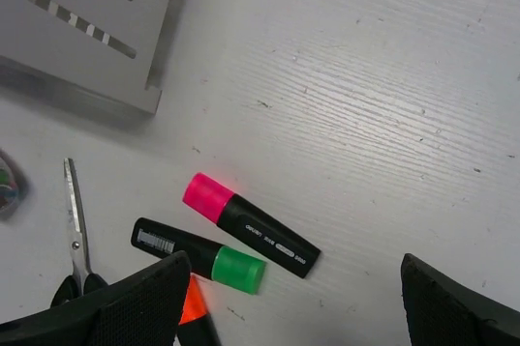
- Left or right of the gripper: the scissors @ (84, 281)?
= left
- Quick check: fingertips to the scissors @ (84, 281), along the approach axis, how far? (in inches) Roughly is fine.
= 3
